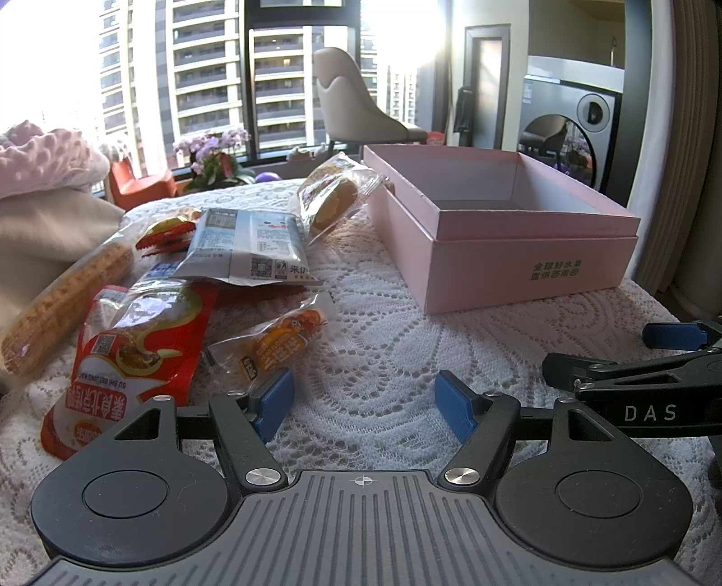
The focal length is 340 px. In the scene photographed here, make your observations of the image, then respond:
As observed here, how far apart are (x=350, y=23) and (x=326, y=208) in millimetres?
2117

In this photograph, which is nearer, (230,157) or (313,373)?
(313,373)

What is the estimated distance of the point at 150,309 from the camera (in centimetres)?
16.4

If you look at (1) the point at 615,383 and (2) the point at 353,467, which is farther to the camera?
(2) the point at 353,467

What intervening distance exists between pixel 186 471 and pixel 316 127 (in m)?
2.383

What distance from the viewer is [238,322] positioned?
0.198 m

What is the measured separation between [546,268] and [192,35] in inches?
98.40

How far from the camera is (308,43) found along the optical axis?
1.729 metres

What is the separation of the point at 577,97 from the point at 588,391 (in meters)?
1.666

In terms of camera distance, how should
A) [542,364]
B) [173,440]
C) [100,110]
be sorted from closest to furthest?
1. [173,440]
2. [542,364]
3. [100,110]

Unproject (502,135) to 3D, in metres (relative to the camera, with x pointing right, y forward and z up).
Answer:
(0.840, 1.720, 0.970)

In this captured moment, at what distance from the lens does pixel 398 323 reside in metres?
0.201

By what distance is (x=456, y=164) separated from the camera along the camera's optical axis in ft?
1.143

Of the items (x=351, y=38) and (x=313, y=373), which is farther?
(x=351, y=38)

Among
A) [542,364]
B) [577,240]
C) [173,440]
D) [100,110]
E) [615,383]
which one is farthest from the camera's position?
[100,110]

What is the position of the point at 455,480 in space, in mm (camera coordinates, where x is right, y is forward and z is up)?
(19, 60, -38)

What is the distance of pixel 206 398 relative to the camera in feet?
0.491

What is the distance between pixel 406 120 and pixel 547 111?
1268 millimetres

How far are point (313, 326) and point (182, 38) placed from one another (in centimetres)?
248.1

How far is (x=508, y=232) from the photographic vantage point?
0.183m

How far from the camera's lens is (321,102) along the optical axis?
156.3cm

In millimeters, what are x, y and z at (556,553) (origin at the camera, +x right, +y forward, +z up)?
(31, 36, -41)

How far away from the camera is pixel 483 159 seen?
350 millimetres
